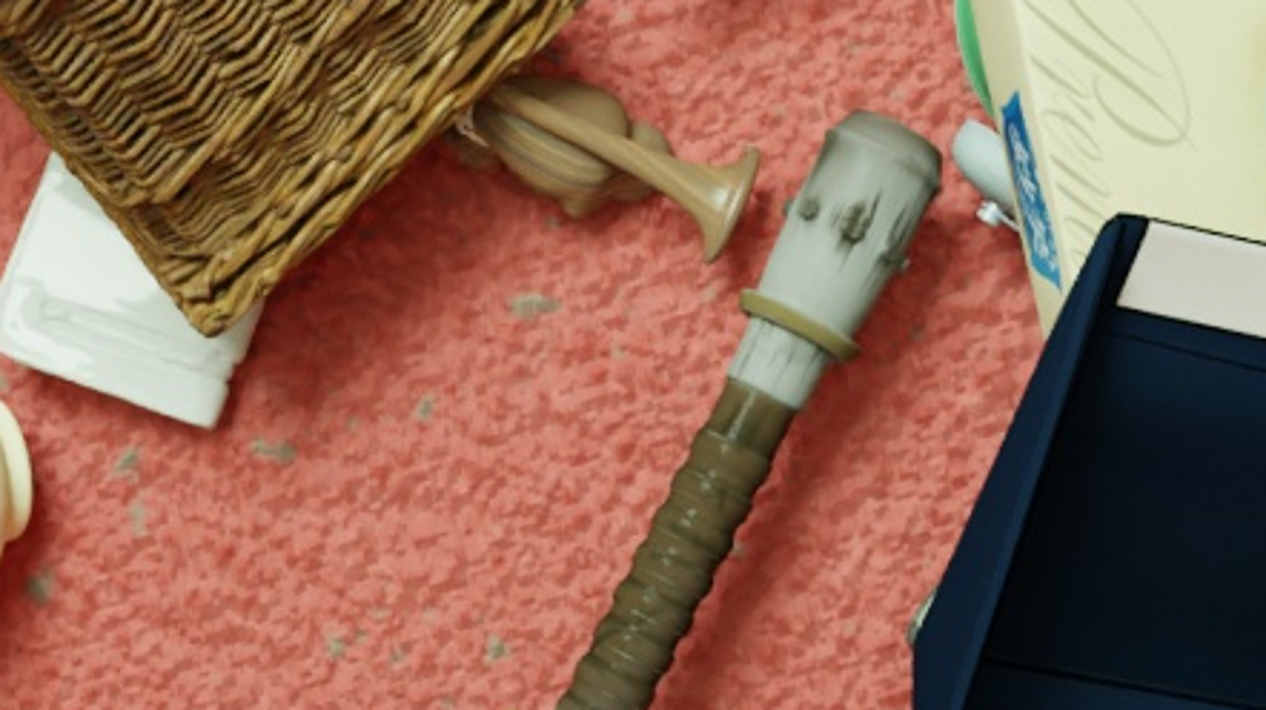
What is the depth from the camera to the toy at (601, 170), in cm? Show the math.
Opposite edges: (472, 107), (742, 214)
True size across the view ≈ 9.2 cm
Apparent size = √((742 − 472)² + (214 − 107)²) = 290 px
Focal length ≈ 2630 px
Distance from the camera = focal length × true size ÷ apparent size = 2630 × 9.2 ÷ 290 = 83.4 cm
